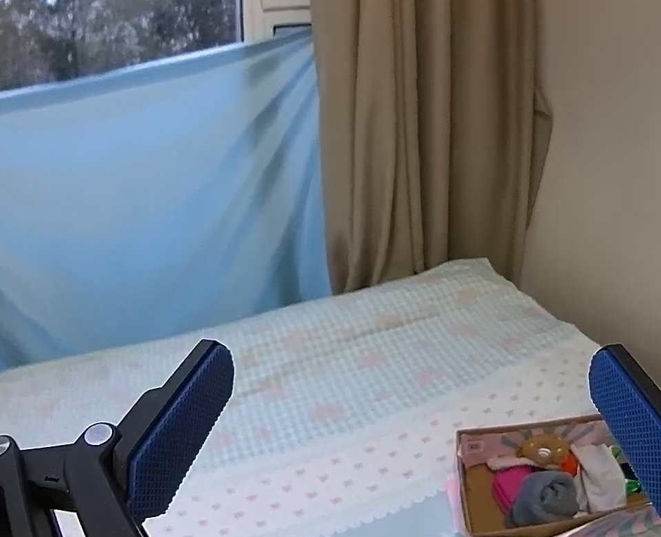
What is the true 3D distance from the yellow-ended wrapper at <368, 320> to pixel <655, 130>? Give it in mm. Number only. not in view
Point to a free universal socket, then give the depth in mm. free universal socket not found
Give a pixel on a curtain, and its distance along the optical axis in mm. <413, 45>, 840 mm
